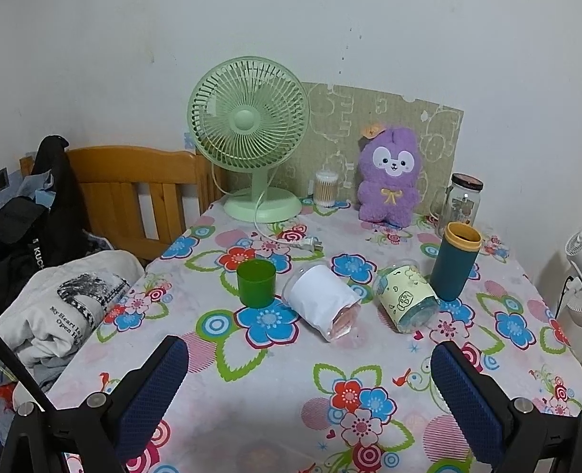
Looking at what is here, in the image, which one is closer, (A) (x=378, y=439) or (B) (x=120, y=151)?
(A) (x=378, y=439)

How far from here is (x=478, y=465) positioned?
169 millimetres

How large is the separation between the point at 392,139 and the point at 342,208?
19.8cm

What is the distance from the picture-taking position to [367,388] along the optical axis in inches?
10.53

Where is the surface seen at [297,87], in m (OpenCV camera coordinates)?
(0.008, -0.253, 0.449)

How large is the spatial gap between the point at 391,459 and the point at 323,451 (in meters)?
0.063

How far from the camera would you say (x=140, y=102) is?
67.4cm

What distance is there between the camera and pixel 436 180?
0.648m

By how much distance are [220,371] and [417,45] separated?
716 millimetres

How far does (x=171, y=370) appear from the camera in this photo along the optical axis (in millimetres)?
91

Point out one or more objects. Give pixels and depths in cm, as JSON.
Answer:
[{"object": "small green cup", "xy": [256, 282], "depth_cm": 35.2}, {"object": "teal cup", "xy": [455, 266], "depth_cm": 36.4}, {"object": "yellow cup", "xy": [405, 301], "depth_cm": 31.8}, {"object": "tabletop", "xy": [281, 437], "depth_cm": 21.9}, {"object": "white cup", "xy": [324, 301], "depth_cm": 31.1}]

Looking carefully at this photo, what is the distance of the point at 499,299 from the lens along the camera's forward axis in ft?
1.285

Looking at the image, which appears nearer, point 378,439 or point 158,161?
point 378,439

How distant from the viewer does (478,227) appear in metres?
0.641

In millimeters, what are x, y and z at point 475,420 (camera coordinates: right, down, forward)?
(55, 55, 62)

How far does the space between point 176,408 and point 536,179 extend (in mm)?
907

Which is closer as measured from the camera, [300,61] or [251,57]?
[251,57]

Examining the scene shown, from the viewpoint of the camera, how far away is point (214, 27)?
1.843 ft
